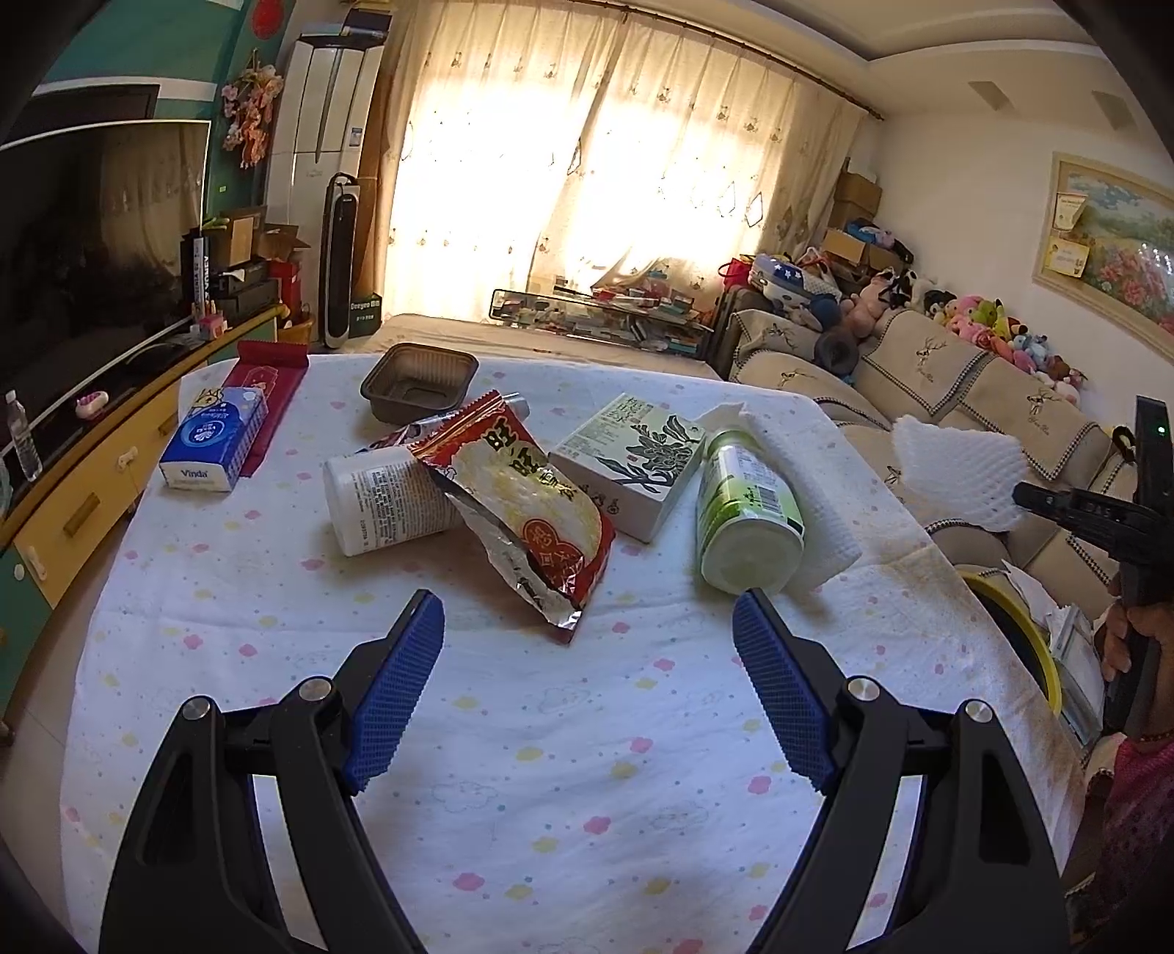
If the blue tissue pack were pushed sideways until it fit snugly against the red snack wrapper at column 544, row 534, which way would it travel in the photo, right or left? Right
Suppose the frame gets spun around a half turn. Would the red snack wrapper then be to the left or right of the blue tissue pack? Left
